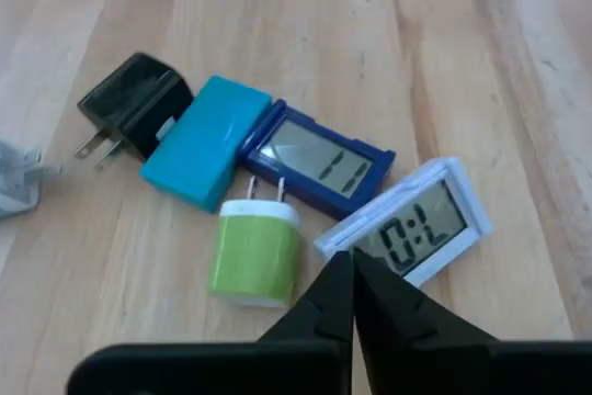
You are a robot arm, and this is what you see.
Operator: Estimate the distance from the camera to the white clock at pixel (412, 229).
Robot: 13.7 cm.
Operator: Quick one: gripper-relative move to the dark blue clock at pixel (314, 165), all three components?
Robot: 1.1 cm left, 1.6 cm up and 5.8 cm forward.
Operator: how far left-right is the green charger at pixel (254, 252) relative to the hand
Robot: 3.2 cm left.
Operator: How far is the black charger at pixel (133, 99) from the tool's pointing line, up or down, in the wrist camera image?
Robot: 4.4 cm up.
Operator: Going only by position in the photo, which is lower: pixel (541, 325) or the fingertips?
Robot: Pixel (541, 325).
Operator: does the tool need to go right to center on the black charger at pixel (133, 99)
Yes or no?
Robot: No.
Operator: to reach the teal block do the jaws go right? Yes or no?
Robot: No.
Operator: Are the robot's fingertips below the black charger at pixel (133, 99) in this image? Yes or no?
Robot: Yes.
